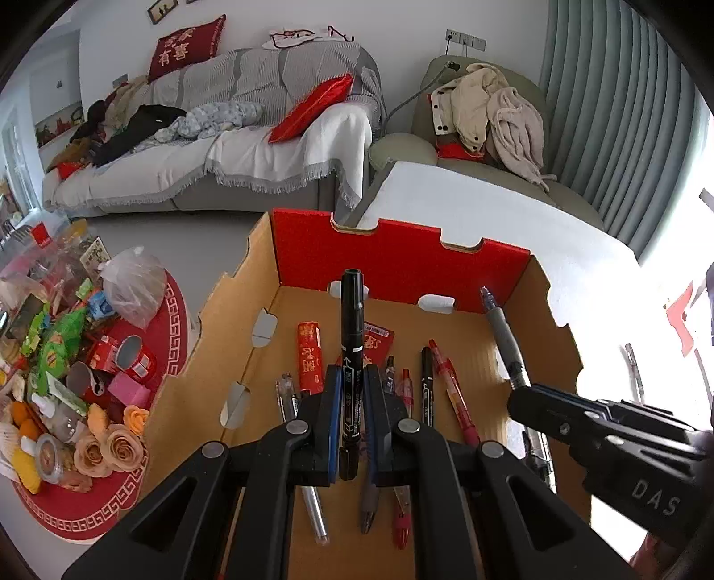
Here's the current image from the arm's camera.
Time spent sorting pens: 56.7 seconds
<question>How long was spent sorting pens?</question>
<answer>56.7 seconds</answer>
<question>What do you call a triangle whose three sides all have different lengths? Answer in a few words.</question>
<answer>A scalene triangle</answer>
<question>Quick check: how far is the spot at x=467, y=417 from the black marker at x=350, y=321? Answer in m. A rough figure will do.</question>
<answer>0.14 m</answer>
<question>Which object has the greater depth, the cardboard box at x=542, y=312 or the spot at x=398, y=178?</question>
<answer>the spot at x=398, y=178</answer>
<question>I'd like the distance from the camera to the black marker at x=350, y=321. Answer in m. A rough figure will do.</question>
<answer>0.11 m</answer>
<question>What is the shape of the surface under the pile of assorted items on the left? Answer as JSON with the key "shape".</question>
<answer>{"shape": "round"}</answer>
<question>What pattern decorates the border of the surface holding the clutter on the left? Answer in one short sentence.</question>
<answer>The border has a repeating angular, maze-like key pattern.</answer>
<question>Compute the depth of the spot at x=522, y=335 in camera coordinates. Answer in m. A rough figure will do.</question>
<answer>0.21 m</answer>
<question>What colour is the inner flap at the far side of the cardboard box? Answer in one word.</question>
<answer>Red</answer>
